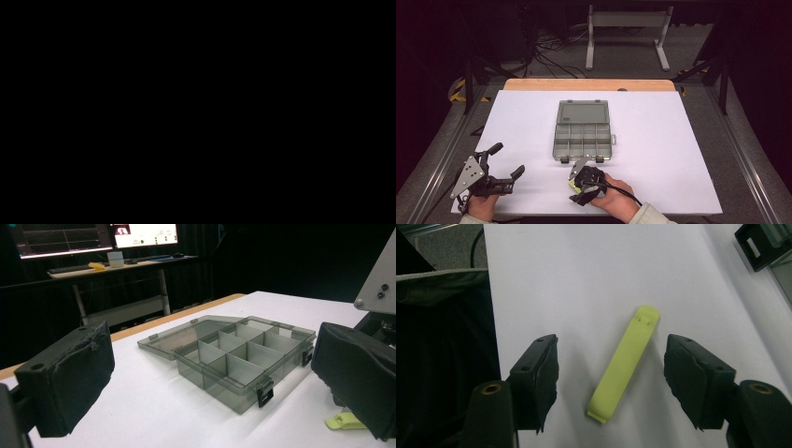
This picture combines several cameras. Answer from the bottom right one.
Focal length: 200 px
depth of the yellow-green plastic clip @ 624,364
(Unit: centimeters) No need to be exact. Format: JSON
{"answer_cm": 11}

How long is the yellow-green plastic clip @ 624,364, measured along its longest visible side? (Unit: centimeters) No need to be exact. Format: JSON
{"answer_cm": 7}

